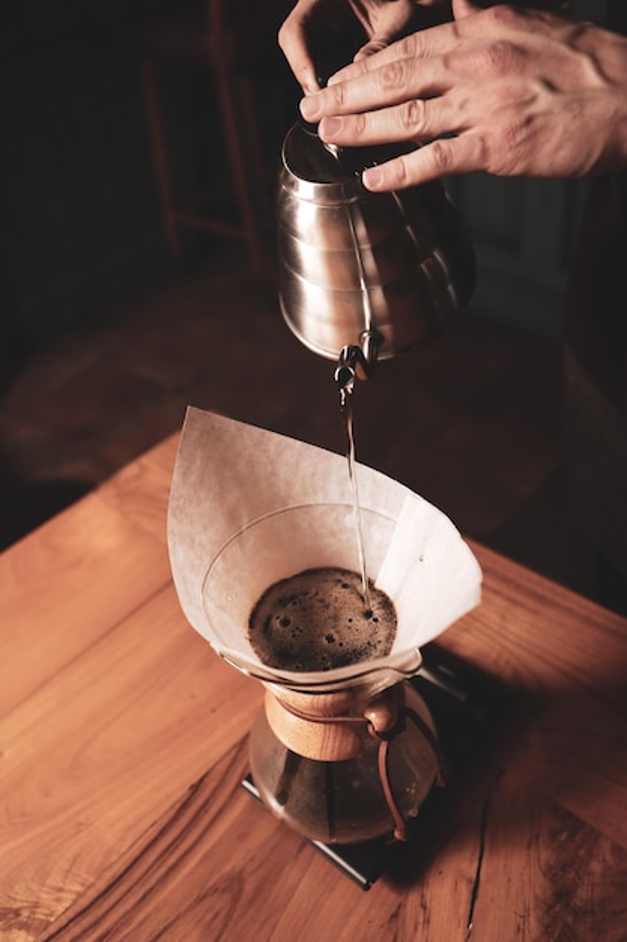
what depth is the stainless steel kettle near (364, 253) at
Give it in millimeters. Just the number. 692
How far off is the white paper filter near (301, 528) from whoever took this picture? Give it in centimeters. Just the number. 78.5
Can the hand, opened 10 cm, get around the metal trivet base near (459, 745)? No
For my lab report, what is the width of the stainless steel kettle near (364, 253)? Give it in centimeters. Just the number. 13.1
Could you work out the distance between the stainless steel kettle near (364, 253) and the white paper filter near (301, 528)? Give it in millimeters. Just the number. 180
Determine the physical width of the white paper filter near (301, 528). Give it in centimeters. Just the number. 18.5
